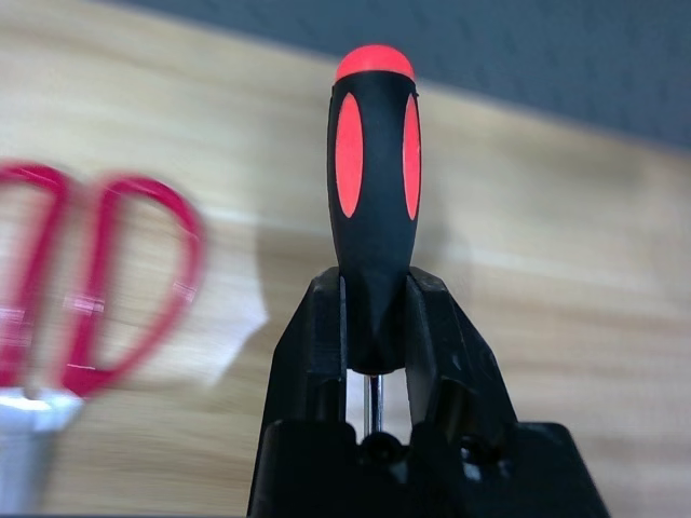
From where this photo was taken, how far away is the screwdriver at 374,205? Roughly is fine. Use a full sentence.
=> The camera is separated from the screwdriver at 374,205 by 0.12 metres.
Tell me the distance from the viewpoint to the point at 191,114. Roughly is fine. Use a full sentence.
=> From the viewpoint of this photo, the point at 191,114 is 0.20 metres away.
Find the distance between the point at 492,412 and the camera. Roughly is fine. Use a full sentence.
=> From the lens, the point at 492,412 is about 0.08 metres away.
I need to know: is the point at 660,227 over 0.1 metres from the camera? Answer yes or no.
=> Yes
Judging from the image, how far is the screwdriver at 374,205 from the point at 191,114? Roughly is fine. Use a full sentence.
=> Measured in 3D, the distance from the screwdriver at 374,205 to the point at 191,114 is 0.13 metres.
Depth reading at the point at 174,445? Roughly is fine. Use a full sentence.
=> The camera is separated from the point at 174,445 by 0.16 metres.
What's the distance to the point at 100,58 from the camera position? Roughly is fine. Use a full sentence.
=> Looking through the camera, the point at 100,58 is about 0.20 metres away.
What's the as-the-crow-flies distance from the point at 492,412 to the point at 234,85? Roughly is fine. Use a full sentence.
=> Going straight from the point at 492,412 to the point at 234,85 covers 0.20 metres.
